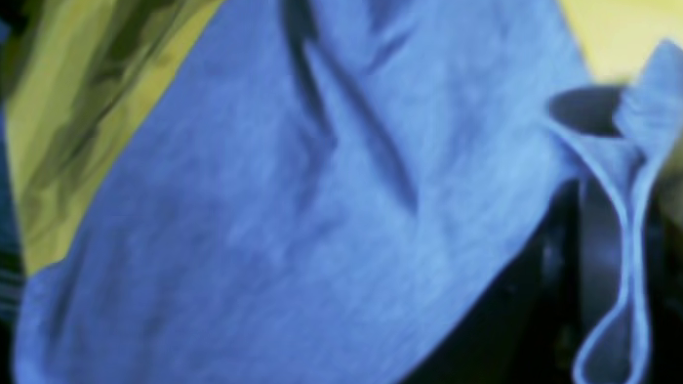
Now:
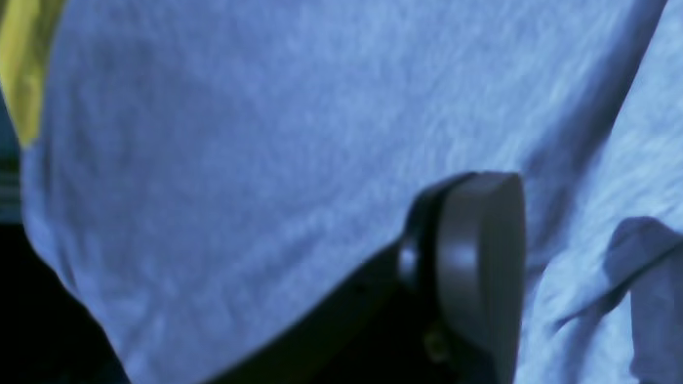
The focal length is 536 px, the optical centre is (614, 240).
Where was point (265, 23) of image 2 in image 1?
[365, 205]
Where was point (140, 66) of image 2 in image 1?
[203, 221]
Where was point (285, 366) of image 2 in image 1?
on the gripper
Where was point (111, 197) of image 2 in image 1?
[128, 356]
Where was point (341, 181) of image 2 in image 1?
out of view
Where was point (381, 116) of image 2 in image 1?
hidden
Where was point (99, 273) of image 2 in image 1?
out of view
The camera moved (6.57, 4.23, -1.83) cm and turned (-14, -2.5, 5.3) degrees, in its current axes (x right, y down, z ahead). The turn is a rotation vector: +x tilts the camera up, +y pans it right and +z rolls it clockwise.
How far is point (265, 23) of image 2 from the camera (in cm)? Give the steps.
Match in image 1: (365, 205)
Lens distortion: small
Without the rotation = (365, 205) rotated by (14, 2.5, -5.3) degrees = (375, 94)
Parallax in x = 375 - 265 = 110 px
Pixels from centre = 375 - 614 = -239 px
Depth = (focal length · move right - pixels from centre · move ahead) / parallax = (536 · 6.57 - (-239) · (-1.83)) / 110 = (3521.52 - 437.37) / 110 = 3084.15 / 110 = 28.0 cm
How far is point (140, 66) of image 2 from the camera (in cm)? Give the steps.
Match in image 1: (203, 221)
Lens distortion: too large to triangulate
Estimated depth ≈ 32.8 cm
